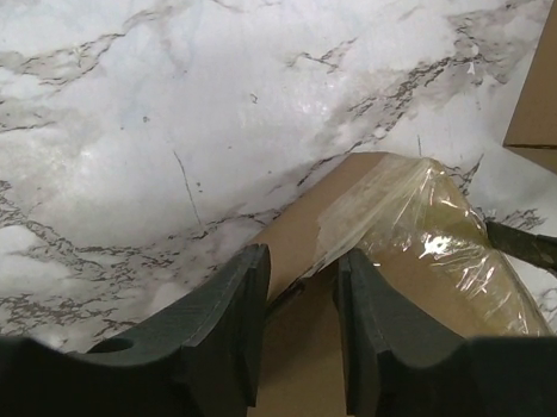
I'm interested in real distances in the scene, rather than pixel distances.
[INFO] the point at (118, 256) / the point at (414, 309) distance: 13.5 centimetres
[INFO] lens-to-point at (483, 94) distance: 22.7 centimetres
[INFO] the point at (259, 333) distance to camera: 12.3 centimetres
[INFO] the point at (472, 328) depth: 16.6 centimetres
[INFO] viewer distance to the point at (414, 309): 9.1 centimetres
